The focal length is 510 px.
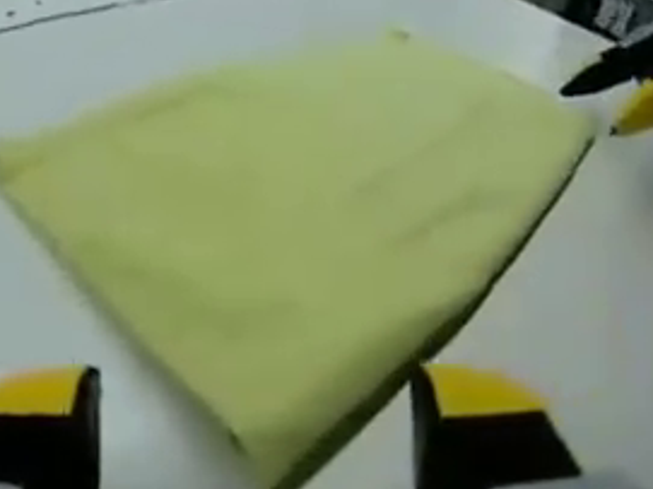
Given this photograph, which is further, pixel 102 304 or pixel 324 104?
pixel 324 104

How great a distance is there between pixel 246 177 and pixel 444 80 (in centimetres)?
21.7

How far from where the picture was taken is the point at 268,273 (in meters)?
0.207

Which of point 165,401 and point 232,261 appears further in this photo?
point 232,261

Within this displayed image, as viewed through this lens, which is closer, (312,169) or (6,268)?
(6,268)

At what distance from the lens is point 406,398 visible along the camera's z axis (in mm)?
177

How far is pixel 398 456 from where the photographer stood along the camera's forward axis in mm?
160

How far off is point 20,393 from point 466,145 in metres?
0.290

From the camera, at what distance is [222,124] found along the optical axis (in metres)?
0.280

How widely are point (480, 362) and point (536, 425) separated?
0.339 feet

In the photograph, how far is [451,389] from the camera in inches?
4.30

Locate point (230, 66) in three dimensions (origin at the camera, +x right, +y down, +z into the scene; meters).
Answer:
(-0.068, -0.127, 0.342)

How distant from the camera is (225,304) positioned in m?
0.190

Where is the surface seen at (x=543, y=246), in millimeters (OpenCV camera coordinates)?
(117, 5, 256)

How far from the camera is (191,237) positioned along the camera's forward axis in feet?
0.691

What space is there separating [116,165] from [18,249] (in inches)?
2.79

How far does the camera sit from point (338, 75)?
0.357m

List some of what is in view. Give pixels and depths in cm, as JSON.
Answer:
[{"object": "folded yellow-green garment", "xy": [299, 208], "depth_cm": 24.0}, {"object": "thin white strip", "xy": [104, 6], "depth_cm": 40.5}]
